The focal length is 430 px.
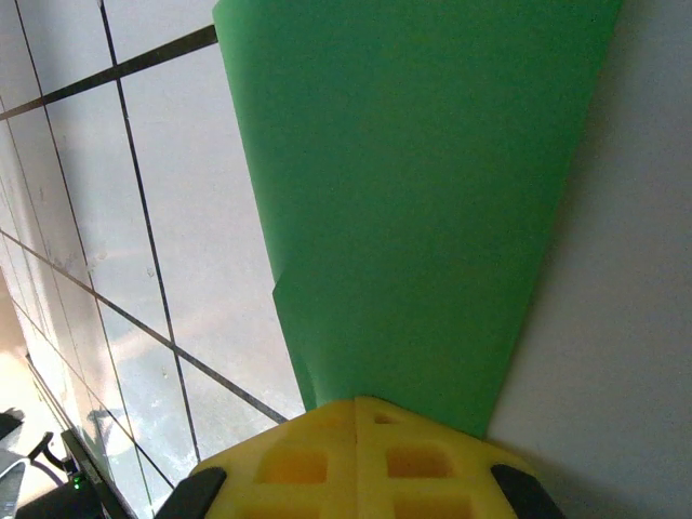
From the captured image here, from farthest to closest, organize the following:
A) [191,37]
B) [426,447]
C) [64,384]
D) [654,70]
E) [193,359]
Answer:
[64,384] → [193,359] → [191,37] → [426,447] → [654,70]

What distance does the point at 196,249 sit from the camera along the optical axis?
0.427 ft

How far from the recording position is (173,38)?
0.107 m

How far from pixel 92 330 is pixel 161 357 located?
0.369 ft

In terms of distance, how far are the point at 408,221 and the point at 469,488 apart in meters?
0.041

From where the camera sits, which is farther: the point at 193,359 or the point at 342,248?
the point at 193,359

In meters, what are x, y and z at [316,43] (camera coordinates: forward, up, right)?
(0.073, 0.038, -0.005)

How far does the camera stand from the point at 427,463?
0.234 feet

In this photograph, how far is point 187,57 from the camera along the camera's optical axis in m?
0.105

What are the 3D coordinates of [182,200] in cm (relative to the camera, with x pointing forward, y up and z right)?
(12.8, 1.9, -4.9)

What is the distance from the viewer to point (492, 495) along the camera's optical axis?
0.056 m

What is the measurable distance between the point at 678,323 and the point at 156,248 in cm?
15.0

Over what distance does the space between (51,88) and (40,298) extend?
0.257m

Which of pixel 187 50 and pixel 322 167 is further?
pixel 187 50

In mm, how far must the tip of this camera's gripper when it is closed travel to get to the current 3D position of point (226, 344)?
57

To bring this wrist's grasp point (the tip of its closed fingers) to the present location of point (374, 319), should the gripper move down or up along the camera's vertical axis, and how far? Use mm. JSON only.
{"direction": "up", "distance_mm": 24}

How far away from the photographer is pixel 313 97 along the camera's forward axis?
0.255 feet

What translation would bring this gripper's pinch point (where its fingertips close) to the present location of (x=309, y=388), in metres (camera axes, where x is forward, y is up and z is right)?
(0.011, 0.004, -0.011)

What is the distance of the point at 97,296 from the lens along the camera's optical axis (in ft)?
0.761

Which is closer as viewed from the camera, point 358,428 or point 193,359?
point 358,428

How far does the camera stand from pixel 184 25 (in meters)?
0.102

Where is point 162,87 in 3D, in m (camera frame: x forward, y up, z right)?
(0.118, 0.049, -0.051)

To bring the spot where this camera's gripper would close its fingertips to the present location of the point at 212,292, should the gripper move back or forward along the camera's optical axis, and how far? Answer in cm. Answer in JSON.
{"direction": "forward", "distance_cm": 3.7}

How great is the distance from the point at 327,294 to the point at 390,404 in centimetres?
2.6

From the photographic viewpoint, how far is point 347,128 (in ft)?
0.245

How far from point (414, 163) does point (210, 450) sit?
153 mm

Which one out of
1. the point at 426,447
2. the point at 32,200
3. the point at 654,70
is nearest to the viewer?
the point at 654,70
